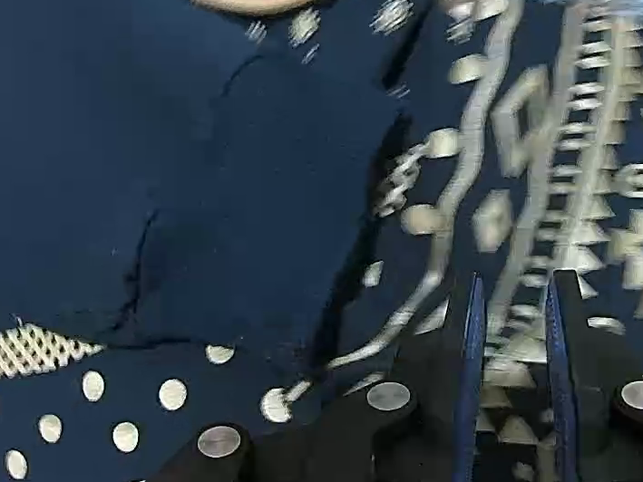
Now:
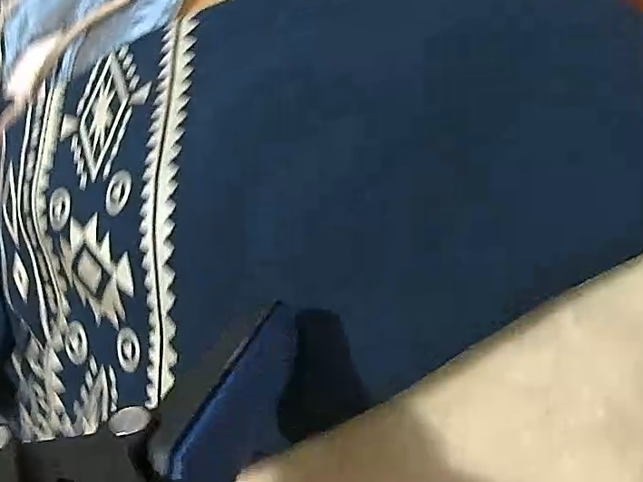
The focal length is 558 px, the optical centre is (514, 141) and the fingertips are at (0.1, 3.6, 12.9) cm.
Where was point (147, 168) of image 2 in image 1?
out of view
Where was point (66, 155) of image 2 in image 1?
[637, 114]
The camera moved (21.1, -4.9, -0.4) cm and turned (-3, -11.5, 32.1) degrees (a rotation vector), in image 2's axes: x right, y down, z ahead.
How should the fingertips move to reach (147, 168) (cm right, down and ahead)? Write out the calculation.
Same point in image 1: out of view, so can't triangulate
Estimated depth ≈ 14.1 cm
Right of the camera ≈ -11.0 cm
Down from the camera ≈ 0.8 cm
From the fingertips = (right, down, depth) − fingertips = (-11.0, 0.8, 14.1) − (0.1, 3.6, 12.9) = (-11.1, -2.8, 1.2) cm
Is that point where the fingertips would close? no
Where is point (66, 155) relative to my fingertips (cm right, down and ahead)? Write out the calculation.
Same point in image 1: (637, 114)
Lens distortion: too large to triangulate
Estimated depth ≈ 14.9 cm
Right of the camera ≈ -15.8 cm
Down from the camera ≈ 0.5 cm
From the fingertips = (right, down, depth) − fingertips = (-15.8, 0.5, 14.9) − (0.1, 3.6, 12.9) = (-15.9, -3.1, 2.0) cm
Is that point where the fingertips would close? no
